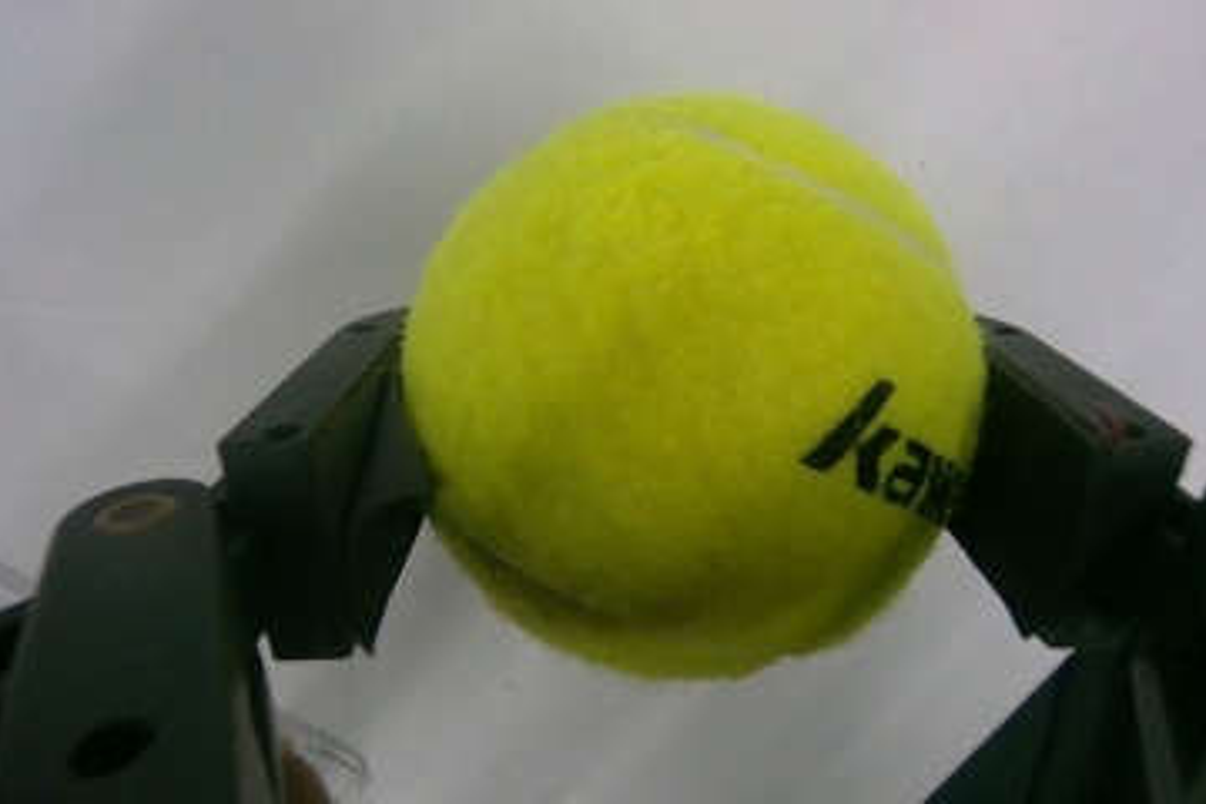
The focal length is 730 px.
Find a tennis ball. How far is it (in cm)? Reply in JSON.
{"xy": [695, 353], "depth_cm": 5.4}
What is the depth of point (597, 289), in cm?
5.5
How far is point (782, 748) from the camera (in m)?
0.180
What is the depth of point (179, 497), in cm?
7.1
